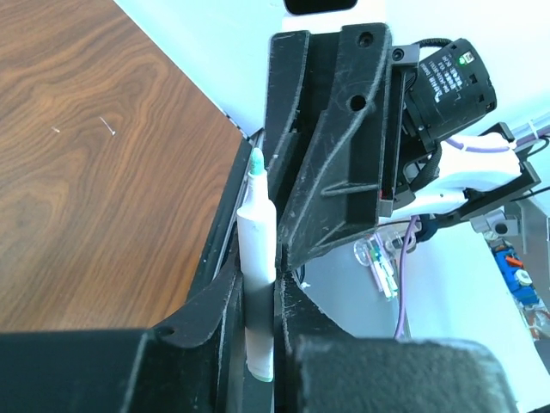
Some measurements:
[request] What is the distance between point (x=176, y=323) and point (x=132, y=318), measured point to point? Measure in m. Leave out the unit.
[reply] 0.276
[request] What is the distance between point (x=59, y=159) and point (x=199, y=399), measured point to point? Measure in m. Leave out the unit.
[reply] 0.345
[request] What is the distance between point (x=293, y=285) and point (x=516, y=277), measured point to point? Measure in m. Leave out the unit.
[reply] 2.662
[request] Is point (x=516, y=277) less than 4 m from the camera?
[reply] yes
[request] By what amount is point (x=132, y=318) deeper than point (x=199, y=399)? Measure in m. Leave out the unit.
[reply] 0.255
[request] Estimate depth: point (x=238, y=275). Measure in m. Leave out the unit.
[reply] 0.120
